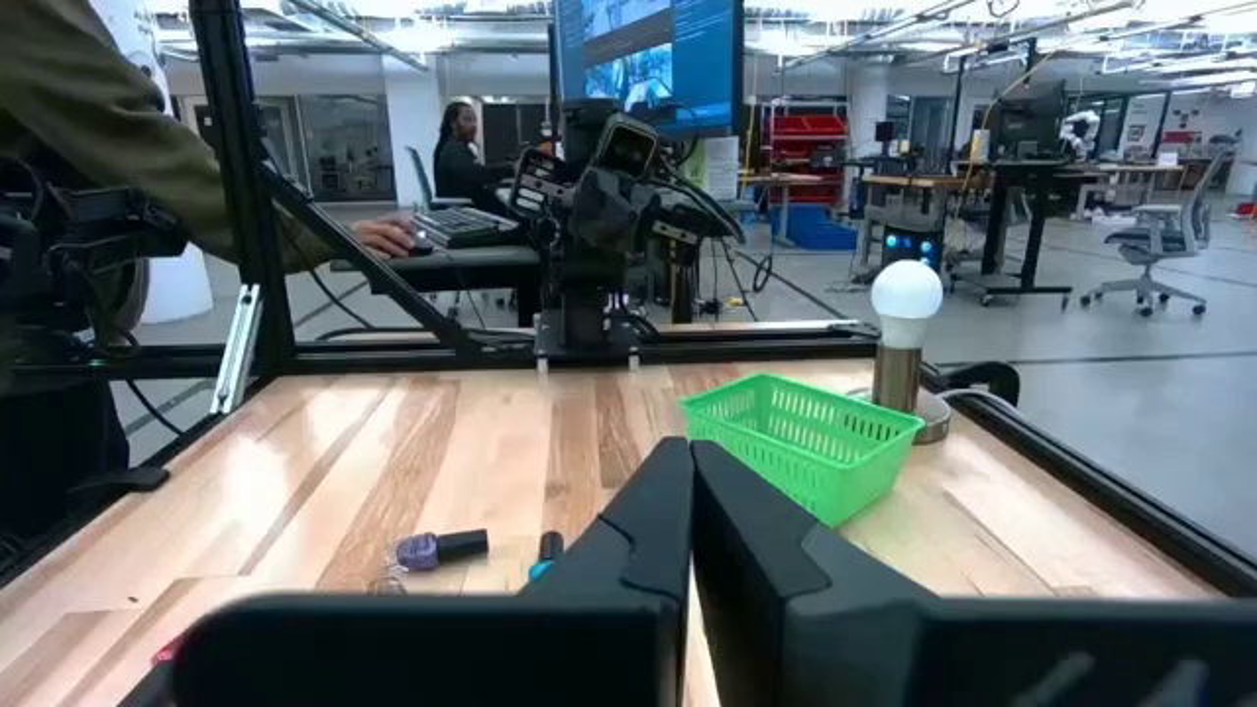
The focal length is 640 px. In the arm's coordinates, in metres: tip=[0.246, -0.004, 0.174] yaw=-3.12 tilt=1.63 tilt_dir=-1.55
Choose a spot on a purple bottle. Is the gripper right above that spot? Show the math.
Purple bottle: at (437, 554)
Spot straight below the gripper: below the picture
Error right in the picture ≈ -0.130 m
Error up in the picture ≈ 0.243 m
Picture right, in the arm's axes = (cos(yaw), sin(yaw)) = (cos(-3.12), sin(-3.12)) = (-1.000, -0.022)
Picture up, in the arm's axes = (-sin(yaw), cos(yaw)) = (0.022, -1.000)
Move = error right · picture right + error up · picture up = -0.130 · (-1.000, -0.022) + 0.243 · (0.022, -1.000) = (0.135, -0.240) m
Target = tip + move = (0.246, -0.004) + (0.135, -0.240) = (0.381, -0.244) m
Distance to move = √(0.135² + (-0.240)²) = 0.275 m
Lined up (within 0.02 m)? 0.275 ≥ 0.02, so no
